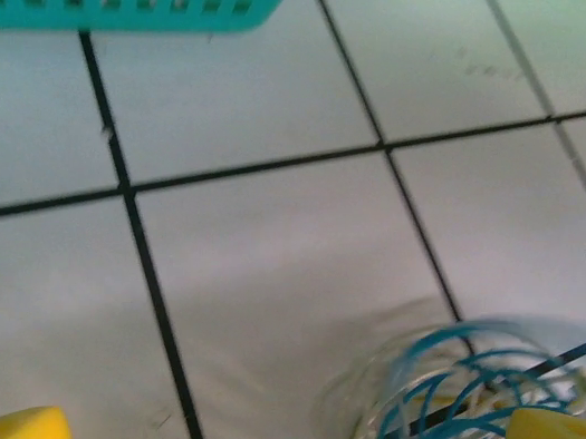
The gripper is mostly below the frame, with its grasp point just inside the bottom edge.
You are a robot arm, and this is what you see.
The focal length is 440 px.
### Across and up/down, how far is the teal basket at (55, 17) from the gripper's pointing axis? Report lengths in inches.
2.9 in to the left; 3.2 in up

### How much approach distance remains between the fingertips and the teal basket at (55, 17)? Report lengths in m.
0.089 m

